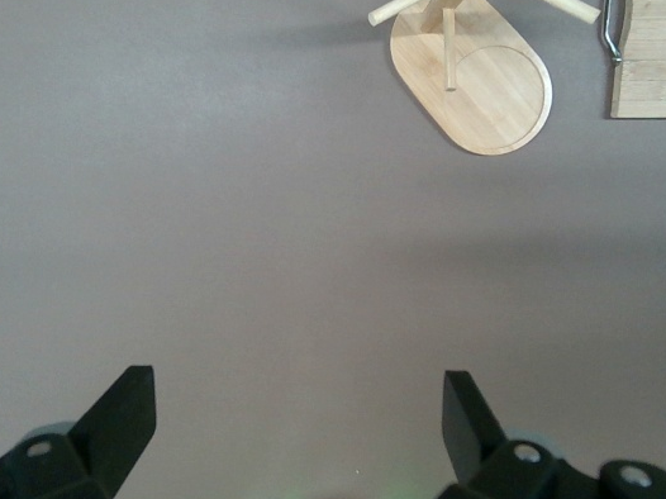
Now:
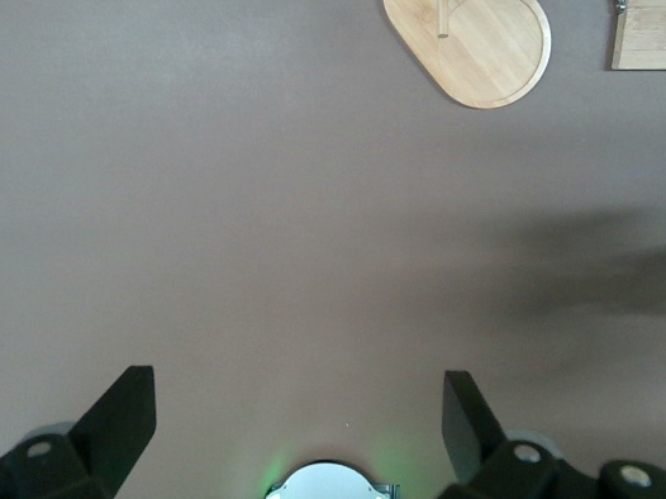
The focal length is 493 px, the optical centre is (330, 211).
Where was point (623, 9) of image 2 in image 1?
[619, 62]
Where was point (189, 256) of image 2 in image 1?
[200, 299]
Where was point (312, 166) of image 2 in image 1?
[322, 211]
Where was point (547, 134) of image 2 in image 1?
[551, 180]
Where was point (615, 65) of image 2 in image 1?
[614, 114]
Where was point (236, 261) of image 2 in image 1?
[246, 304]
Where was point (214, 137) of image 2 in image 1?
[228, 183]
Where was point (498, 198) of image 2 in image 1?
[505, 241]
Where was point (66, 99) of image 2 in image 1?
[85, 146]
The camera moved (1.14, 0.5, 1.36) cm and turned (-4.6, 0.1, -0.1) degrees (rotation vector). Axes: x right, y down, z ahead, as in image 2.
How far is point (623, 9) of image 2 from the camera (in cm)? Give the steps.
In image 1: (619, 62)
Lens distortion: small
Without the rotation = (619, 62) rotated by (4.6, -0.1, 0.1) degrees = (626, 18)
Parallax in y = 18 − 9 = 9 px, too small to triangulate
Depth by eye ≈ 53.6 cm
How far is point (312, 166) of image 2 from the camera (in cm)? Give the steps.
In image 1: (322, 211)
Lens distortion: small
Without the rotation = (322, 211) rotated by (4.6, -0.1, 0.1) degrees = (321, 171)
Parallax in x = 321 − 312 = 9 px, too small to triangulate
Depth by eye ≈ 60.9 cm
